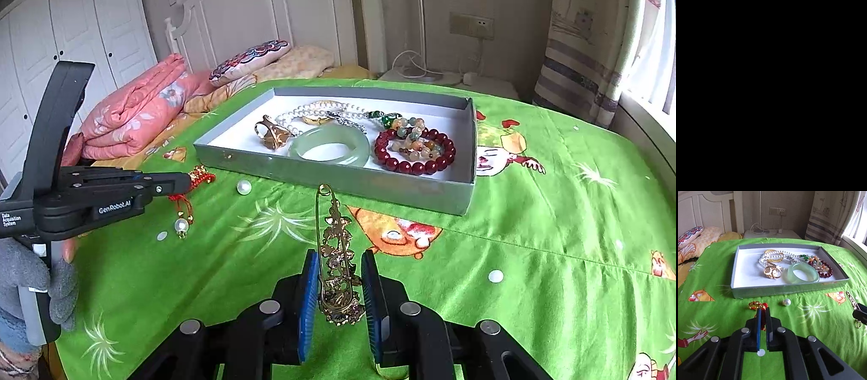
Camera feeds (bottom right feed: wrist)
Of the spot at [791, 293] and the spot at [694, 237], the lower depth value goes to the spot at [791, 293].
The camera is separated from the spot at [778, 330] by 3.2 inches.
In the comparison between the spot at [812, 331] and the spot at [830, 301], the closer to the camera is the spot at [812, 331].
